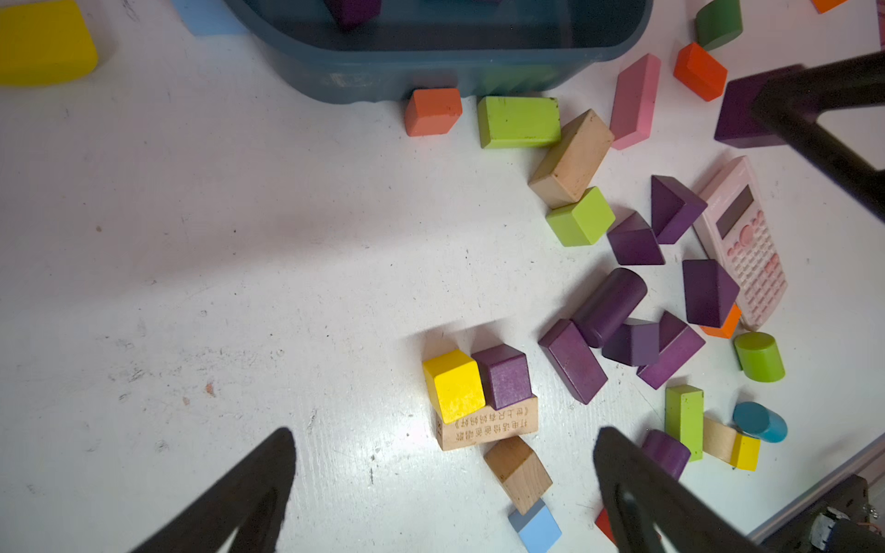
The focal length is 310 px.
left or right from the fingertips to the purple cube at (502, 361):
right
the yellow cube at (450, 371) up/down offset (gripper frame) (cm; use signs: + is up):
-4.7
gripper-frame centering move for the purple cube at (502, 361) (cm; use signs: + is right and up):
(3.8, -5.1)
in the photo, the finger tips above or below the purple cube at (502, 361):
below
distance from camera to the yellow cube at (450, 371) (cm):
18.8
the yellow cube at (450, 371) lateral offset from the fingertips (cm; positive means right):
0.4
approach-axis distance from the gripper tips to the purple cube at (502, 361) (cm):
9.2
